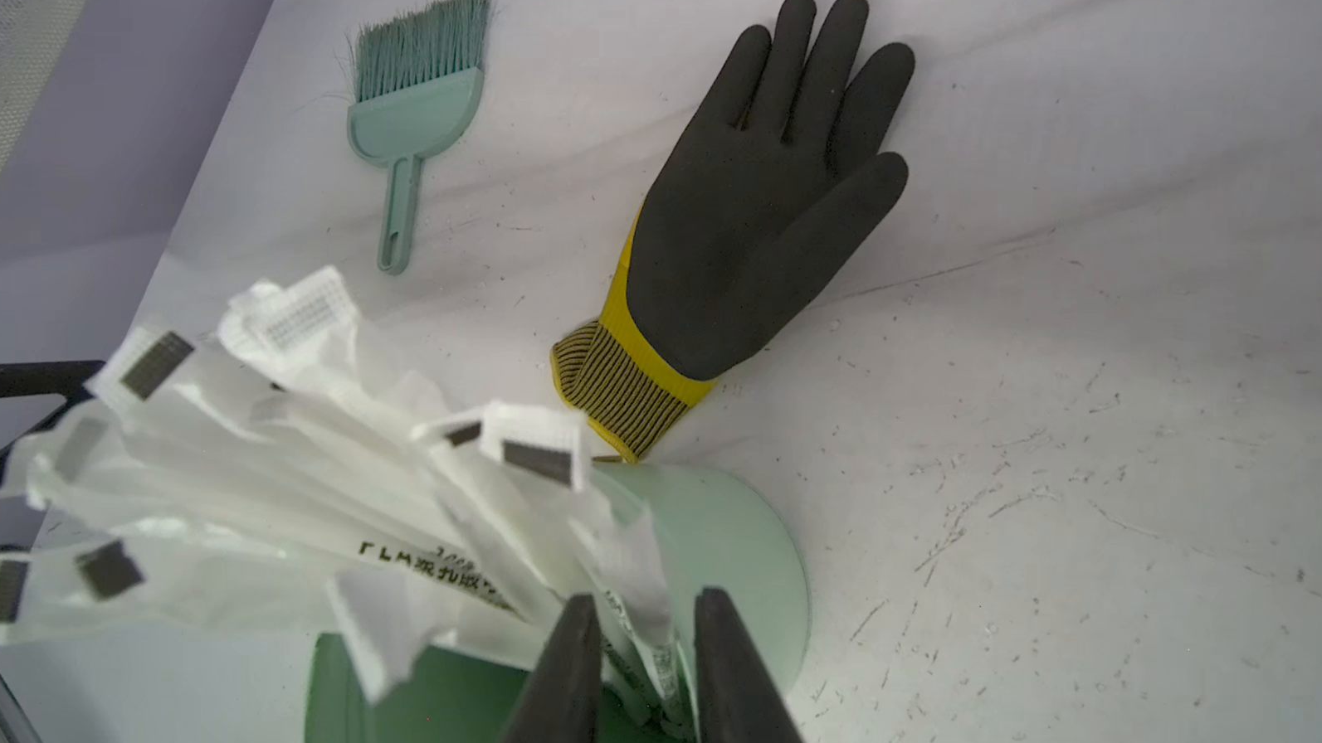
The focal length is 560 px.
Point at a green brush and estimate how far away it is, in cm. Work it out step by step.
Location: (417, 55)
Edges: (401, 272), (422, 9)
Size in the image = √((422 − 401)² + (272 − 9)²) = 264 px
True size ≈ 19.0 cm
Depth = focal length × true size / size in the image = 560 × 19.0 / 264 = 40.3 cm
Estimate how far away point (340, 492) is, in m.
0.096
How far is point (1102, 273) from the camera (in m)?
0.228
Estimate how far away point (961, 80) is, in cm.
26.7
